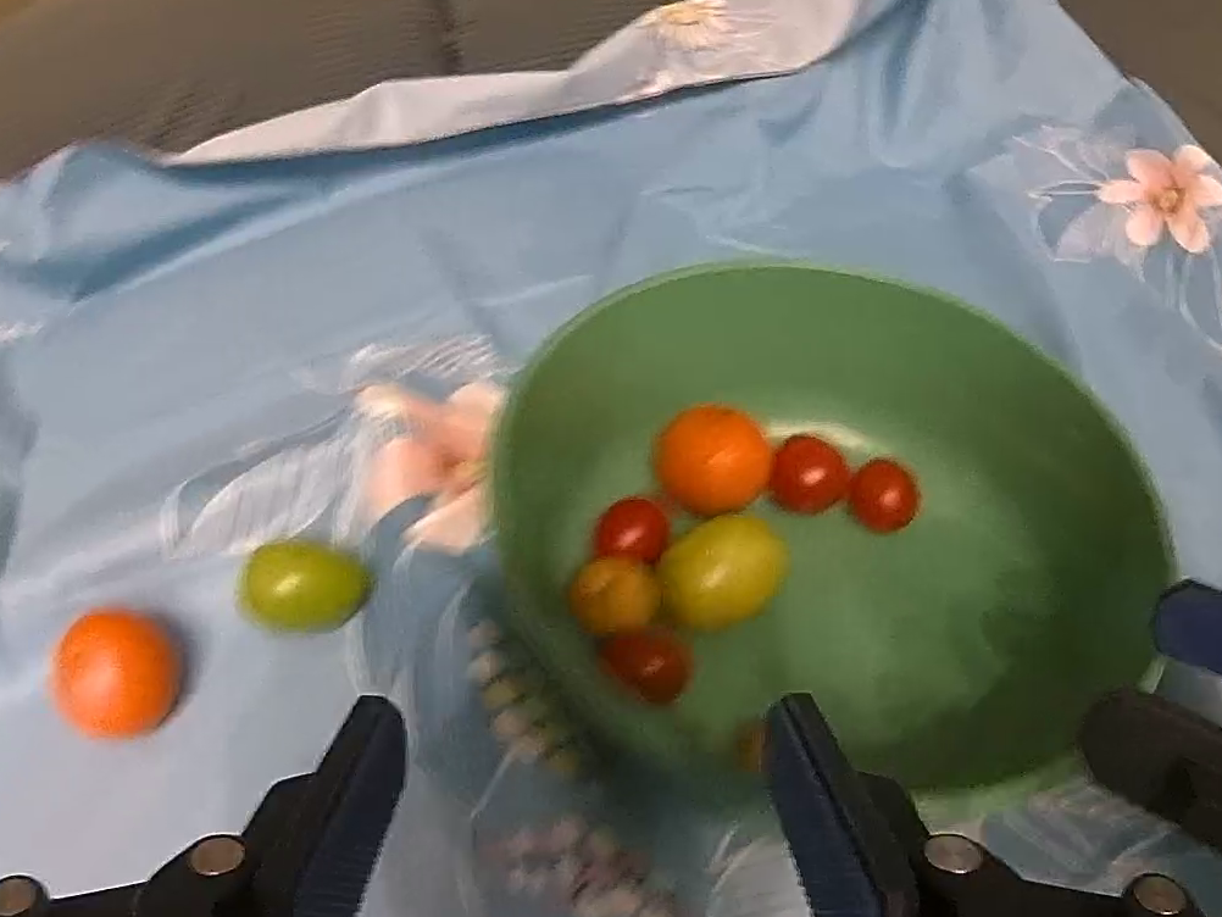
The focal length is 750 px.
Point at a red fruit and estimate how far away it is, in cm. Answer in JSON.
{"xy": [810, 474], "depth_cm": 26.9}
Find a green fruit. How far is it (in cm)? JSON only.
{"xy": [721, 573], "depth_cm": 23.3}
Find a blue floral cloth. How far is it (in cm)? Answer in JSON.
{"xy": [57, 392], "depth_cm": 33.6}
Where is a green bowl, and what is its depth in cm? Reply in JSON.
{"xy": [951, 645], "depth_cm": 24.4}
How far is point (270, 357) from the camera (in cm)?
34.7
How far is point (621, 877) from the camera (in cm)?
16.8
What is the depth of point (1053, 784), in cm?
13.5
